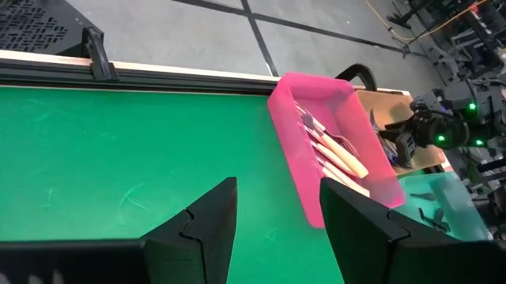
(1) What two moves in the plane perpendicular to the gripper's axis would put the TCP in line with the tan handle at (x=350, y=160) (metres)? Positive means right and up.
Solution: 0.17, -0.14
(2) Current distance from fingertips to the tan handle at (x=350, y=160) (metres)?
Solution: 0.41
